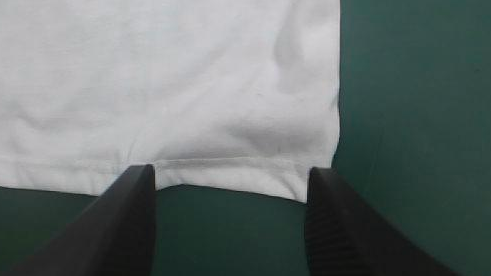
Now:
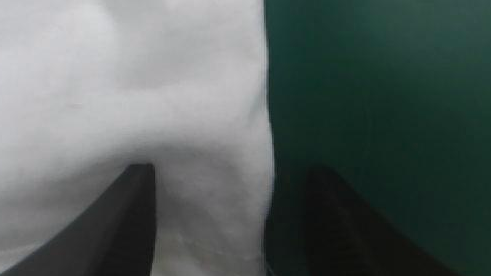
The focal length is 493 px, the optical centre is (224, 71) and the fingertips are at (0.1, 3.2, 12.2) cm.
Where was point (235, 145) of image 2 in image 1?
[323, 118]
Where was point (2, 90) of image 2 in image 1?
[230, 89]
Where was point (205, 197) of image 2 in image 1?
[308, 143]
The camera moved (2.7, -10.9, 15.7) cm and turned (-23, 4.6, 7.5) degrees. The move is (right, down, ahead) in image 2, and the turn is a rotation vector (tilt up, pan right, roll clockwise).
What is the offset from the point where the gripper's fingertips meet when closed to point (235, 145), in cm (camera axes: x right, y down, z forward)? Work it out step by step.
Match in image 1: (323, 118)
Lens distortion: small
Without the rotation = (323, 118) rotated by (23, -4.6, -7.5) degrees = (278, -95)
Parallax in y = -95 - 145 = -240 px
Pixels from centre = -95 - 71 = -166 px
Depth = (focal length * move down - pixels from centre * move ahead) / parallax = (493 * (-10.9) - (-166) * 15.7) / (-240) = (-5373.7 - (-2606.2)) / (-240) = -2767.5 / (-240) = 11.5 cm
Right of the camera = (x - centre x) * depth / focal length = (235 - 224) * 11.5 / 493 = 0.3 cm
Down from the camera = (y - centre y) * depth / focal length = (145 - 71) * 11.5 / 493 = 1.7 cm
Offset = (right, down, depth) - fingertips = (0.3, 1.7, 11.5) - (0.1, 3.2, 12.2) = (0.2, -1.5, -0.7) cm
Would closing now pinch that exact spot? maybe
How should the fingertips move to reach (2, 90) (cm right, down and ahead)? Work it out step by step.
Match in image 1: (230, 89)
Lens distortion: small
Without the rotation = (230, 89) rotated by (23, -4.6, -7.5) degrees = (178, -115)
Parallax in y = -115 - 90 = -205 px
Pixels from centre = -115 - 71 = -186 px
Depth = (focal length * move down - pixels from centre * move ahead) / parallax = (493 * (-10.9) - (-186) * 15.7) / (-205) = (-5373.7 - (-2920.2)) / (-205) = -2453.5 / (-205) = 12.0 cm
Right of the camera = (x - centre x) * depth / focal length = (2 - 224) * 12.0 / 493 = -5.4 cm
Down from the camera = (y - centre y) * depth / focal length = (90 - 71) * 12.0 / 493 = 0.5 cm
Offset = (right, down, depth) - fingertips = (-5.4, 0.5, 12.0) - (0.1, 3.2, 12.2) = (-5.5, -2.7, -0.2) cm
Would closing now pinch that exact spot? no
